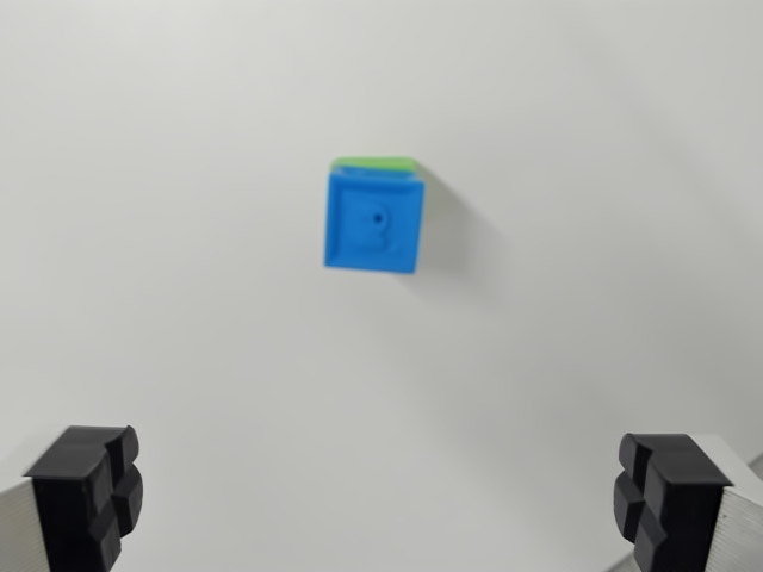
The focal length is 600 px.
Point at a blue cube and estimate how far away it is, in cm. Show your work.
Position in the image: (374, 203)
Opposite edges: (328, 214), (420, 223)
Span in pixels = √((420 − 328)² + (223 − 214)²) = 92 px
Physical span ≈ 5.2 cm
Distance = focal length × physical span / span in pixels = 600 × 5.2 / 92 = 33.9 cm
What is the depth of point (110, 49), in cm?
40.6
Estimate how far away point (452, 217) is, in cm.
44.2
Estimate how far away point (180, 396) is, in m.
0.478
